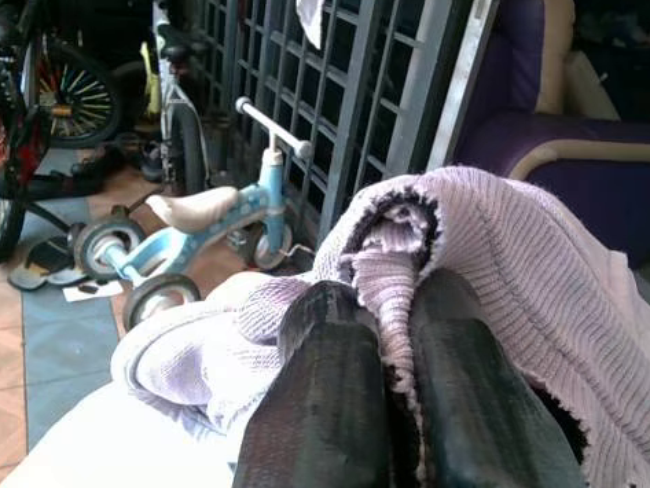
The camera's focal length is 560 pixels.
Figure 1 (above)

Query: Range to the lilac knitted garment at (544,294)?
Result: 10 centimetres.
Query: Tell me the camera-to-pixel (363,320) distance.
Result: 8 centimetres.
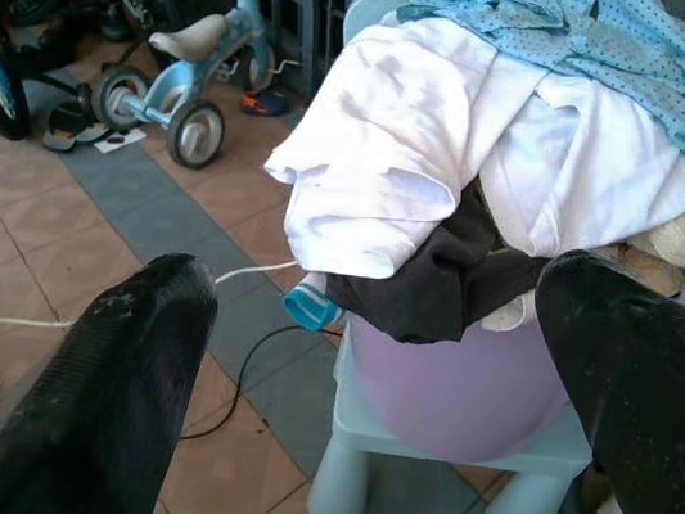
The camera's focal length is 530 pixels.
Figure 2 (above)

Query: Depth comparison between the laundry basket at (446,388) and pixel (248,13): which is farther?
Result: Pixel (248,13).
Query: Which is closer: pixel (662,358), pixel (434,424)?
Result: Pixel (662,358).
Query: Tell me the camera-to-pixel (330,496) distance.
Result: 78 centimetres.
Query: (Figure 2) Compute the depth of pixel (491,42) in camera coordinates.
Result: 38 centimetres.
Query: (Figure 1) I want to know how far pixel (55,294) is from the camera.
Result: 136 centimetres.
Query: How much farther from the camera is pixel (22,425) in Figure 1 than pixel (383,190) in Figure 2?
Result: 75 centimetres.
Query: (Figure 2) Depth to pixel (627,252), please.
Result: 33 centimetres.
